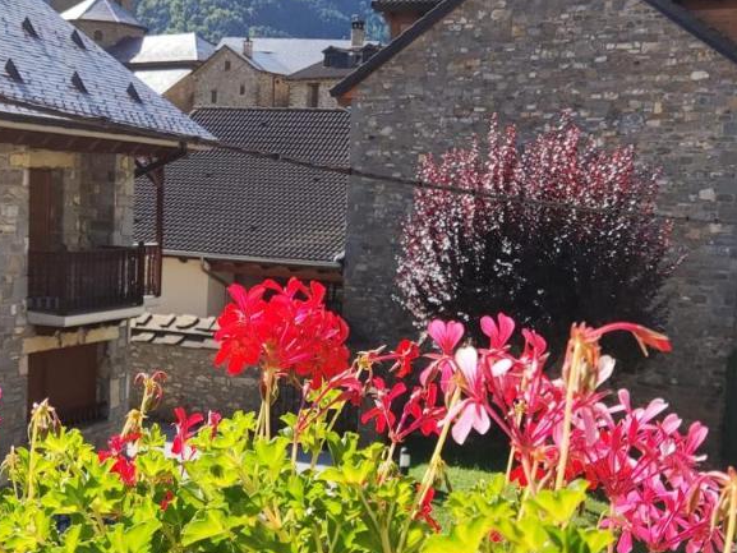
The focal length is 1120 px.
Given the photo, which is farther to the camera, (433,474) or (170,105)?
(170,105)

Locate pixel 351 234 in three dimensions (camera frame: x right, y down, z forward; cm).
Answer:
(-29, -71, 1906)

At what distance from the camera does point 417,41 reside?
18273 mm

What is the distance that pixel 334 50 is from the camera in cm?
5365

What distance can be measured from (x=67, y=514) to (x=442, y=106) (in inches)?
664

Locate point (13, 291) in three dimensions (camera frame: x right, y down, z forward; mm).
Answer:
(-4096, 177, 12704)

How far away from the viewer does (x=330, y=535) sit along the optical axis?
4.56 feet

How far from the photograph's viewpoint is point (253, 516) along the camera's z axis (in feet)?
4.73

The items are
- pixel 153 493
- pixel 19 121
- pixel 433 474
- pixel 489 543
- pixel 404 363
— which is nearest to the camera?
pixel 489 543

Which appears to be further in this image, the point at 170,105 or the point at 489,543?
the point at 170,105

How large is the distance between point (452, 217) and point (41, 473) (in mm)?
13311

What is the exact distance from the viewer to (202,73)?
54.5m

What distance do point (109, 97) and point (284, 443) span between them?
43.5 feet

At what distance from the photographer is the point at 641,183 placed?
1609cm

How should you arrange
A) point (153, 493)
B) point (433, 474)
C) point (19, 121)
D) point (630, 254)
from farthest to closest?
point (630, 254) > point (19, 121) > point (153, 493) > point (433, 474)

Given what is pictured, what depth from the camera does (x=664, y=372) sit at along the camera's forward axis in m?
16.8

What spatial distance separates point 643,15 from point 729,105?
6.00 ft

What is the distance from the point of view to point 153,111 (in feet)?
48.6

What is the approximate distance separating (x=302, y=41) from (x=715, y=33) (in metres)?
48.8

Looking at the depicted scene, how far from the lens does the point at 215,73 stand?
179 ft

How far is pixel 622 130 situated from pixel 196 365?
764 cm

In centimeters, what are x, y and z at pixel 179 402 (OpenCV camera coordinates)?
(-310, 207, 1807)

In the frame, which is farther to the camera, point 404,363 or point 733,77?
point 733,77
